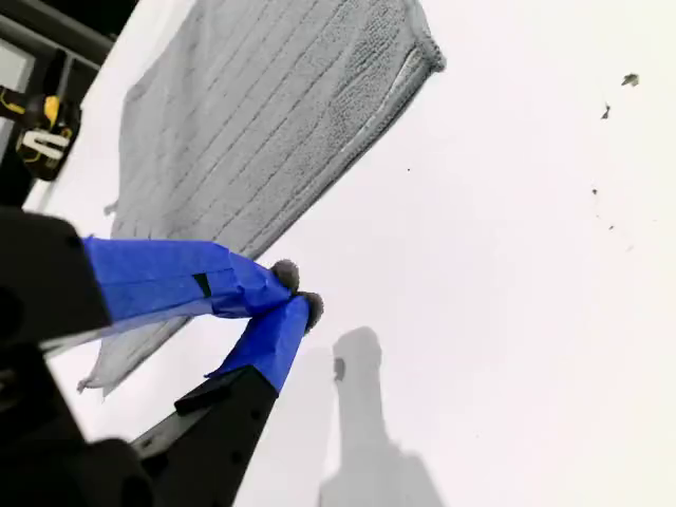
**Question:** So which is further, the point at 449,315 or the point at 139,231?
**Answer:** the point at 139,231

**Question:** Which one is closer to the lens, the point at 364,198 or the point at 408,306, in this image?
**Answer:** the point at 408,306

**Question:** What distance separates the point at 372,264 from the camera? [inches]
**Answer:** 7.1 inches

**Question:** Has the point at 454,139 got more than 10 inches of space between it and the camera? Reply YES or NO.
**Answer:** NO

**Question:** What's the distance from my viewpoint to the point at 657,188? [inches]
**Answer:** 4.7 inches

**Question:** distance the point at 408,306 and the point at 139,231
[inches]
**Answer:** 11.4 inches

